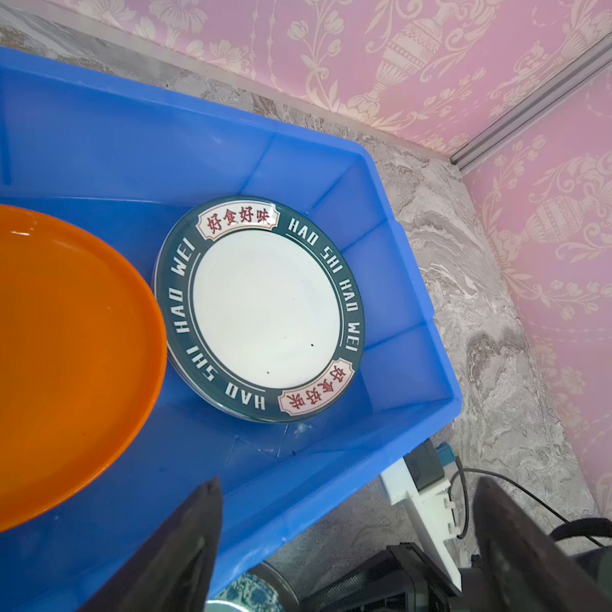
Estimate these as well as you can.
Measured at the fingertips, my distance to the lettered plate at <258, 298> is twenty-one centimetres.
With respect to the fingers, the orange plate at <13, 328> is located on the left.
Looking down the gripper's axis, the fingertips are behind the orange plate at <13, 328> by nine centimetres.
